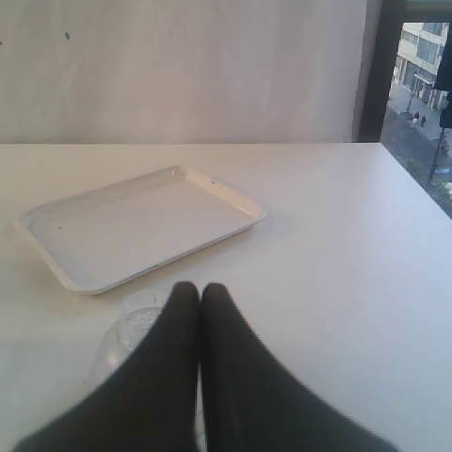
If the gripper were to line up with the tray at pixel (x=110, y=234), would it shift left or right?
left

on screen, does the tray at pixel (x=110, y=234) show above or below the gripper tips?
above

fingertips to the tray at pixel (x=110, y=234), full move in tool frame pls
3.5 in to the left / 5.2 in down / 14.3 in forward

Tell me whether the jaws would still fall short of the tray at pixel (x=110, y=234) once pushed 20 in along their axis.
no

